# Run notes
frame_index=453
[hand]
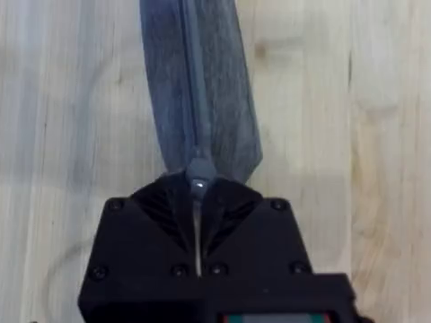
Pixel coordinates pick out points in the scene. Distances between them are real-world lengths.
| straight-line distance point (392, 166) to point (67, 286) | 305 mm. |
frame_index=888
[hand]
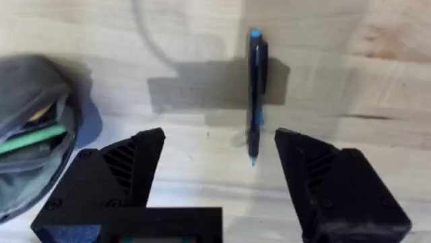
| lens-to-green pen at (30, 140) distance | 233 mm. |
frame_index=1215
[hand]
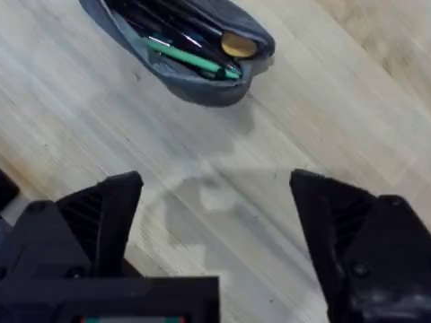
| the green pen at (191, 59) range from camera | 357 mm. |
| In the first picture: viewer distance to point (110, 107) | 284 mm. |
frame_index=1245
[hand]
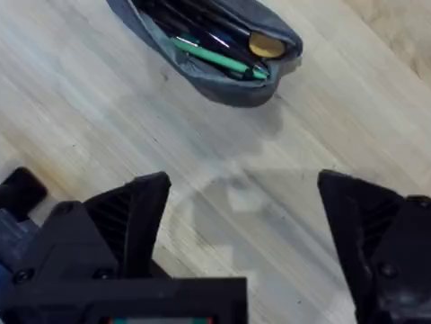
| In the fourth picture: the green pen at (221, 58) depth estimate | 358 mm. |
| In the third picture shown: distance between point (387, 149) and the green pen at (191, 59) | 252 mm. |
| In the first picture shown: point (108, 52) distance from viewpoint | 287 mm. |
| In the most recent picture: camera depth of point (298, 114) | 384 mm. |
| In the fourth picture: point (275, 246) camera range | 393 mm. |
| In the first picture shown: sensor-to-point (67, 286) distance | 270 mm. |
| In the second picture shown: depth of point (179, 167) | 291 mm. |
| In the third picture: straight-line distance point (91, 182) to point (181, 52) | 187 mm. |
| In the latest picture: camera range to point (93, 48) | 404 mm. |
